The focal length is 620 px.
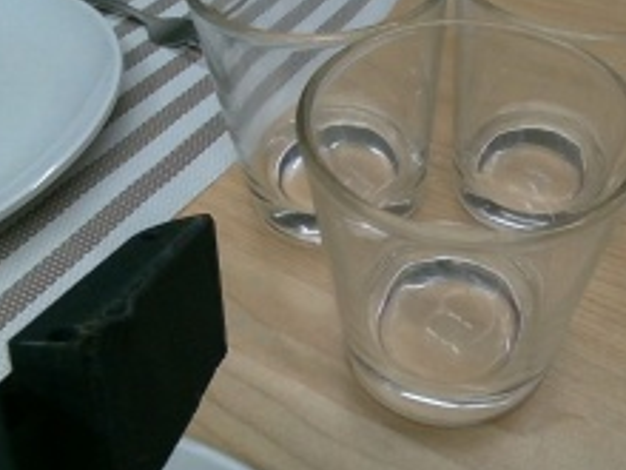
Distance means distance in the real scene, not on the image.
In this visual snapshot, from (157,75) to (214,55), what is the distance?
0.426 ft

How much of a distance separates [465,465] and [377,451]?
24mm

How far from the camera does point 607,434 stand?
0.160 metres

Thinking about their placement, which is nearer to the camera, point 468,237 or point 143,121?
point 468,237

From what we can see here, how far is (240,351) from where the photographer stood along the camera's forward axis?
0.192m

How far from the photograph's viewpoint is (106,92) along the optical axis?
0.255 m

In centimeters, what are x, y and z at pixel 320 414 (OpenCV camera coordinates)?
(0.3, 5.0, 17.6)

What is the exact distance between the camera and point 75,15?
0.299m

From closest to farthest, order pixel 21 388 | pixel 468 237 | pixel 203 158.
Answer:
pixel 21 388 → pixel 468 237 → pixel 203 158

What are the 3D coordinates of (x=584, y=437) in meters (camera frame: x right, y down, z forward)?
(0.074, 0.056, 0.160)

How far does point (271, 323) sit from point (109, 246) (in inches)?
2.65

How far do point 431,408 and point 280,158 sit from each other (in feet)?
0.277

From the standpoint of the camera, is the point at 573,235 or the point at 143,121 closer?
the point at 573,235

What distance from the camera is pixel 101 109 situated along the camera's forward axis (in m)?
0.247

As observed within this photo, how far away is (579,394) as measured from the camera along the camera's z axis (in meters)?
0.169

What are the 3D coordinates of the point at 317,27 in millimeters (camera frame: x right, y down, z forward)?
(2, -72, 215)

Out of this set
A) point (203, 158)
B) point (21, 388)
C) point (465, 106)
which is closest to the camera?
point (21, 388)

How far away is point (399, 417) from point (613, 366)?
6.6 cm

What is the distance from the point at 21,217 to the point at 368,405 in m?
0.146

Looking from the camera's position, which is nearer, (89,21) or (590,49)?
(590,49)

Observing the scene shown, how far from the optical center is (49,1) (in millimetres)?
309

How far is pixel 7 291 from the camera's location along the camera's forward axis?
0.217m

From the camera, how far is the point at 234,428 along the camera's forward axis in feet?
0.578
